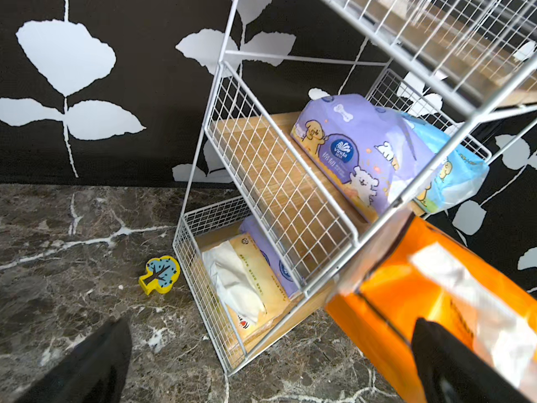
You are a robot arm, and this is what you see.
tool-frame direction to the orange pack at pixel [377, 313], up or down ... Down.
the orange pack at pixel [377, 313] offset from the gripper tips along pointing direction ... 7.6 centimetres.
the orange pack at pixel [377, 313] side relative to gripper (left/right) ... Right.
